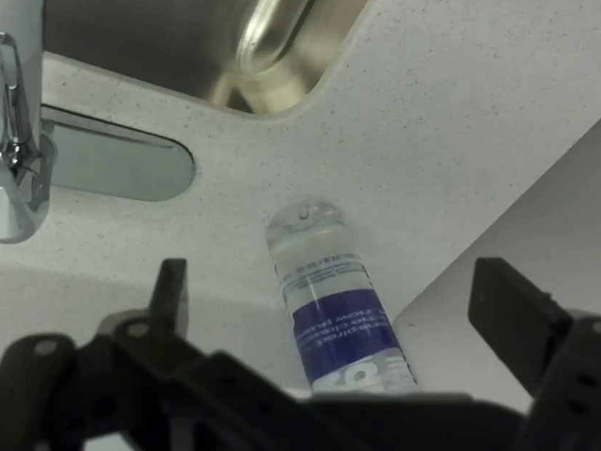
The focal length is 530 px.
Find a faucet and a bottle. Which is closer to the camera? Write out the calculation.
Faucet: pixel (5, 169), depth ≈ 22.7 cm
Bottle: pixel (352, 355), depth ≈ 39.1 cm
Comparison: 22.7 < 39.1
Closer to the camera: faucet
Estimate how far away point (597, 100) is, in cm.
44.1
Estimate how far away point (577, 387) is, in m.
0.089
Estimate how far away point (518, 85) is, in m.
0.419
